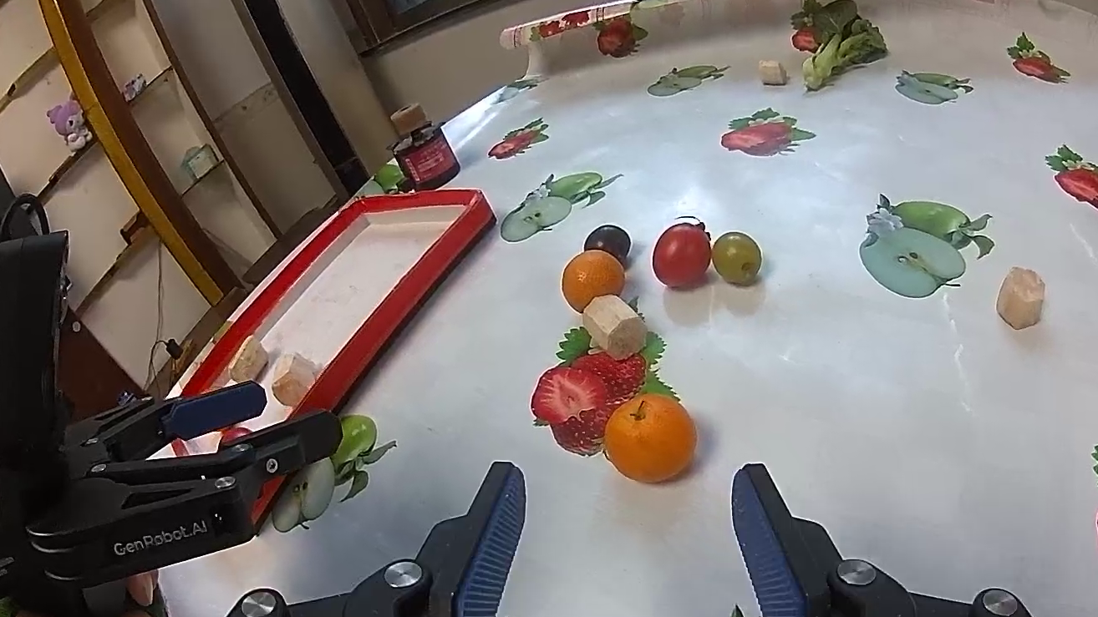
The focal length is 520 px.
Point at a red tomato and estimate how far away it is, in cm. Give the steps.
Position in the image: (683, 248)
Edges: (681, 222), (681, 287)
Size in the image = 287 - 222 = 65 px
Actual size ~ 3.4 cm
Depth = focal length * actual size / size in the image = 520 * 3.4 / 65 = 27.2 cm
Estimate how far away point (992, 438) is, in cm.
16.6
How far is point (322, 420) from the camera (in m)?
0.171
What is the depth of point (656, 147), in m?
0.408
